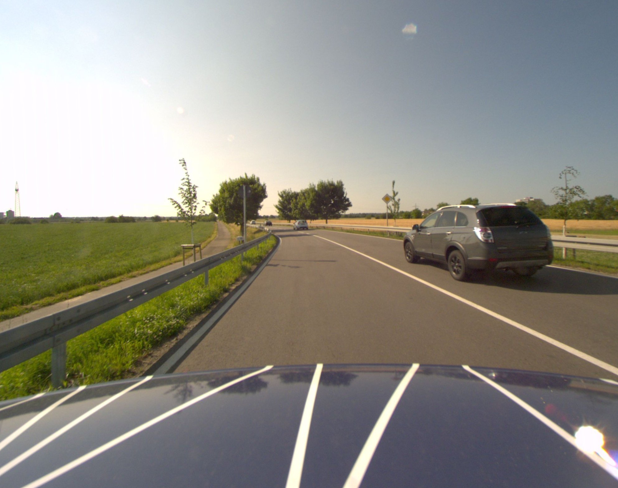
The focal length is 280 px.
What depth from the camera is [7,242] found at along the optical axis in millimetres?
43859

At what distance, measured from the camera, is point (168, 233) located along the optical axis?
193ft

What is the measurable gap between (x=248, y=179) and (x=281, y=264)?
34.9 metres

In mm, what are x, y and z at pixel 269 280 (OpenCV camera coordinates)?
(-1125, 1015, 8302)

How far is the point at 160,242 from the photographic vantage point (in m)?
39.5

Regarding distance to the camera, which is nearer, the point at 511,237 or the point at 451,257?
the point at 511,237

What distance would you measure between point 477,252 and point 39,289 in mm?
18727

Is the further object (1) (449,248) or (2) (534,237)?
(1) (449,248)

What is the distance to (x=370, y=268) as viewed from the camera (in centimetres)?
936

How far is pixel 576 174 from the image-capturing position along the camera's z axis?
10.2m

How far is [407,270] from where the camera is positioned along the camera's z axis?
8.65 meters

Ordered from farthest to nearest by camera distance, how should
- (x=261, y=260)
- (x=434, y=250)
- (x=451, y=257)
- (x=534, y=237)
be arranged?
(x=261, y=260)
(x=434, y=250)
(x=451, y=257)
(x=534, y=237)

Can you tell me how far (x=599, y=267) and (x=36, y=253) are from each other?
133 ft

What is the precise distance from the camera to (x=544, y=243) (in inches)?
170

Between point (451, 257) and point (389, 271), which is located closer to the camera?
point (451, 257)

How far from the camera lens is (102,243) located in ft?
127

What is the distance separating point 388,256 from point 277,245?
379 inches

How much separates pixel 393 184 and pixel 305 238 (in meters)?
9.26

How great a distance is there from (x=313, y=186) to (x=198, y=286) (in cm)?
4316

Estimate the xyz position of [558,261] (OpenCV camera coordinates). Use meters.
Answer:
(3.90, 0.27, 4.31)

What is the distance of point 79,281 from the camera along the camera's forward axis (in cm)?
1597

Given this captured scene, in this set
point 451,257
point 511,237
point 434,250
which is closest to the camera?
point 511,237

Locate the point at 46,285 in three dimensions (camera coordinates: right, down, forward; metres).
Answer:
(-12.92, 2.00, 14.75)
